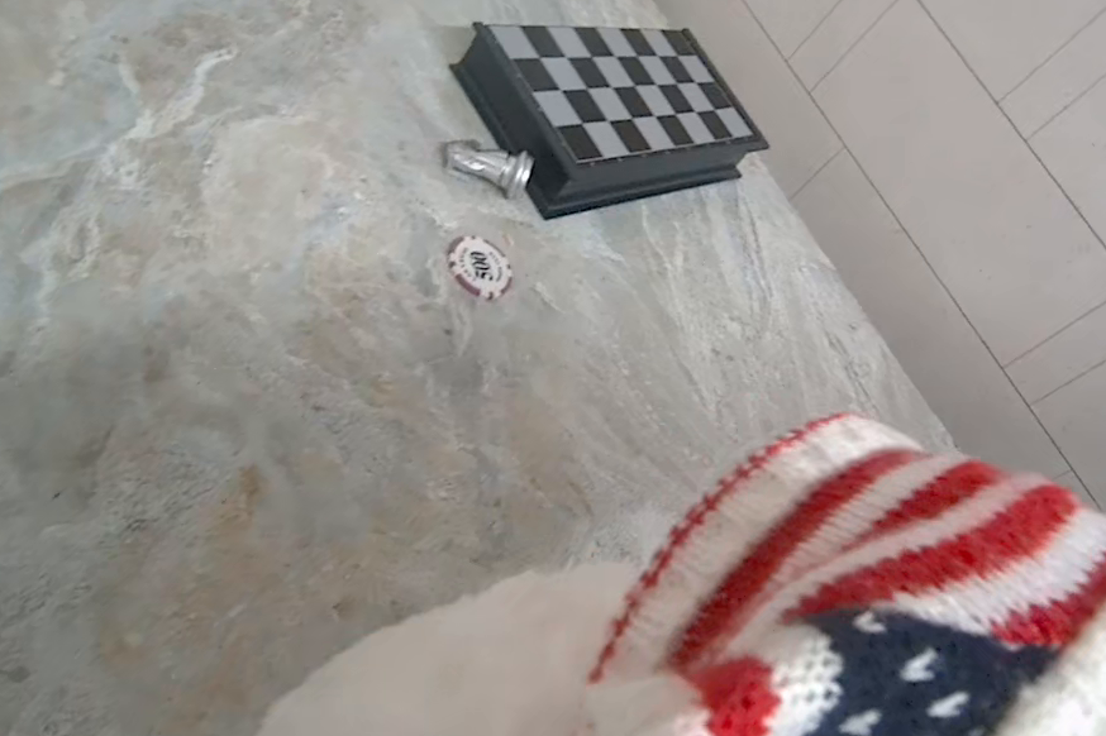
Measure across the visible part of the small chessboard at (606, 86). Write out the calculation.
Actual size ≈ 12.9 cm
Edge pixels: (593, 26), (630, 197)
Size in the image = √((630 − 593)² + (197 − 26)²) = 175 px
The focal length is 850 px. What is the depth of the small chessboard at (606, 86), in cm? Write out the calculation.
Distance = focal length × actual size ÷ size in the image = 850 × 12.9 ÷ 175 = 62.7 cm
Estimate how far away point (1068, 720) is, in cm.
11.1
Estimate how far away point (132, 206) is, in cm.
39.0
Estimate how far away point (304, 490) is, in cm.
37.0
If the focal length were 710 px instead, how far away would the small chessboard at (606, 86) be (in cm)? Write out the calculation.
Distance = focal length × actual size ÷ size in the image = 710 × 12.9 ÷ 175 = 52.3 cm
